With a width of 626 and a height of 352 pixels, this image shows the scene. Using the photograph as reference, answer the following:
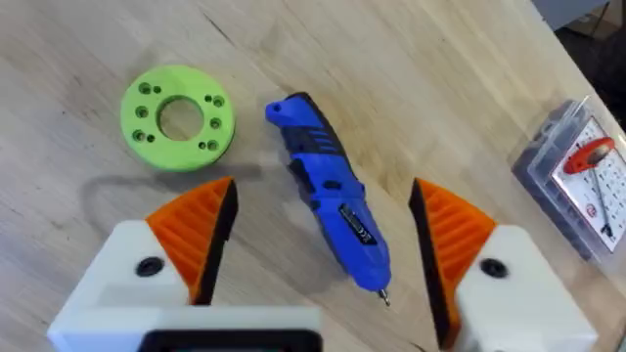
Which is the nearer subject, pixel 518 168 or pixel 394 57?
pixel 394 57

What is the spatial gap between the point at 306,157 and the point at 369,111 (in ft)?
0.338

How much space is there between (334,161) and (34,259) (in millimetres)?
251

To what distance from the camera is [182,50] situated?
31.6cm

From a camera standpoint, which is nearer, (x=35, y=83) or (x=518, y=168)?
(x=35, y=83)

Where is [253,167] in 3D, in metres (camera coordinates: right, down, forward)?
(-0.060, -0.003, 0.336)

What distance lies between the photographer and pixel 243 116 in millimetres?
333

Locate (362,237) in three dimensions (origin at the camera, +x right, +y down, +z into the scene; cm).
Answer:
(3.9, 5.8, 31.2)

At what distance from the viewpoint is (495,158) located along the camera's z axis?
0.433 m

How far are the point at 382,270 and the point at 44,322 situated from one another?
10.91 inches

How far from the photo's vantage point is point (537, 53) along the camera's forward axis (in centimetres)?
45.6

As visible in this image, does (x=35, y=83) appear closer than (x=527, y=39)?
Yes

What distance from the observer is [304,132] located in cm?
31.5

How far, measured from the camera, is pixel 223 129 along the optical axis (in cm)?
30.8

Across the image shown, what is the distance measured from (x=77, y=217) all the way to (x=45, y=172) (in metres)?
0.043

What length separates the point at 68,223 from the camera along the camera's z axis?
0.287 metres

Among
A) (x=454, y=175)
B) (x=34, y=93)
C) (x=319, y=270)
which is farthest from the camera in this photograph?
(x=454, y=175)

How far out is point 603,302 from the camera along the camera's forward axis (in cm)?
49.4

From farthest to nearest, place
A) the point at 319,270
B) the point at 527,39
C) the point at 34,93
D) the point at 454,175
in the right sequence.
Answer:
the point at 527,39
the point at 454,175
the point at 319,270
the point at 34,93

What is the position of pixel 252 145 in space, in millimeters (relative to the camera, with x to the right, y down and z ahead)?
(-60, -24, 336)

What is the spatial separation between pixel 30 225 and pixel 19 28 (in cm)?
15.3

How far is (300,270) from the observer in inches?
13.83

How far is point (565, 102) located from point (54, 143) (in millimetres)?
560
